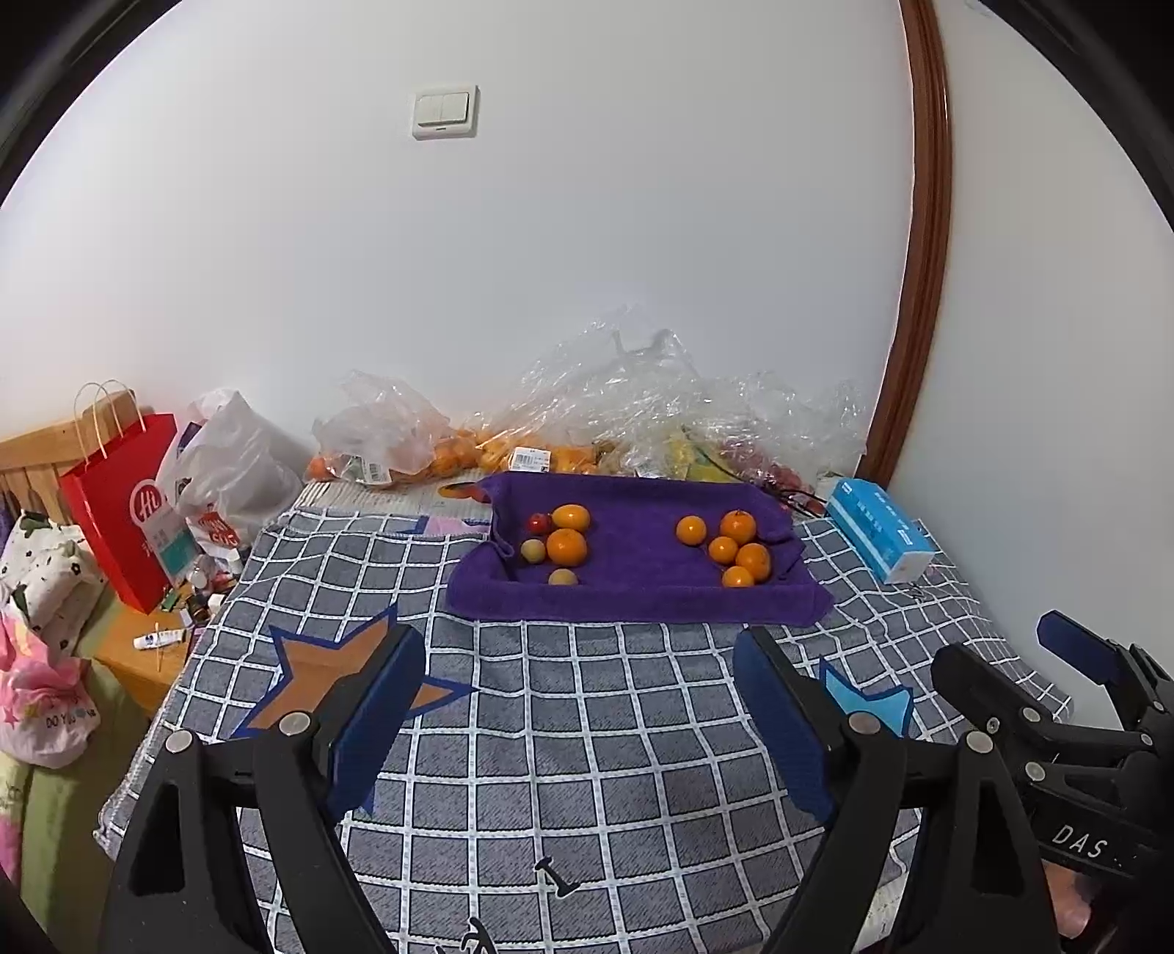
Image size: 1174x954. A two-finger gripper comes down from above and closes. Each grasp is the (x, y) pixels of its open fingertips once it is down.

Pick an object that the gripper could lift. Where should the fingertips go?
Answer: [[566, 569], [585, 531]]

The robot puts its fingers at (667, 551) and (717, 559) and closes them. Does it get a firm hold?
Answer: No

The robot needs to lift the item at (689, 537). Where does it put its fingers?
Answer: [[666, 534], [712, 540]]

